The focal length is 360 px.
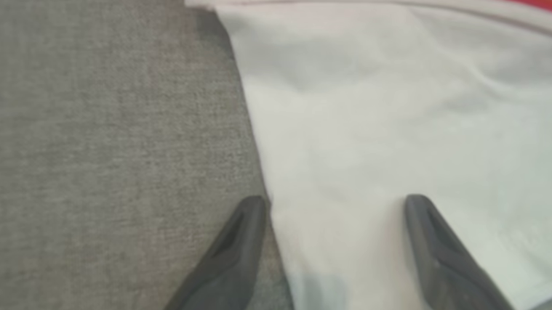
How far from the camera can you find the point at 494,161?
0.340 ft

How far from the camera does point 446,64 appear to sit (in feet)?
0.35

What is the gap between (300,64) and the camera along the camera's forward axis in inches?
4.29

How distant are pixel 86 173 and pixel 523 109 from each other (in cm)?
13.0

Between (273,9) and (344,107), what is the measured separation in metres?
0.04

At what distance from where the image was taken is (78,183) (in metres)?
0.10

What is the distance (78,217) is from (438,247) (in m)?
0.09

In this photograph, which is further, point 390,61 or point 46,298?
point 390,61

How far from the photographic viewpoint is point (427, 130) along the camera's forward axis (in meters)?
0.11

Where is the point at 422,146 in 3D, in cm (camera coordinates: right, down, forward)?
(4.5, -0.3, 10.5)

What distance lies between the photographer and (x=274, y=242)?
0.10 metres

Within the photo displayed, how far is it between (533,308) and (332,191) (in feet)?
0.23

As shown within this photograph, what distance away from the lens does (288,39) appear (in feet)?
0.35

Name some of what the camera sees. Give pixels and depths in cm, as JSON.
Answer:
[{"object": "white sleeve", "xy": [446, 121], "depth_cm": 10.7}]

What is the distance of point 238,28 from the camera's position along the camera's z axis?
0.11 m

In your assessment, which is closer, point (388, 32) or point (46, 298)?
point (46, 298)

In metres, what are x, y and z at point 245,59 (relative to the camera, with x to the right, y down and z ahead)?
(-0.008, -0.028, 0.110)
